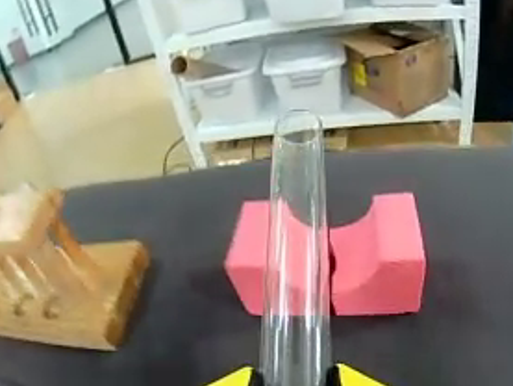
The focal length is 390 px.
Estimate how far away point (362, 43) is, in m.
1.261
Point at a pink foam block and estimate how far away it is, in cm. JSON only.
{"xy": [376, 279], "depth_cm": 16.2}
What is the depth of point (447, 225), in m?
0.213
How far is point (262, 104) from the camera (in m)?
1.513
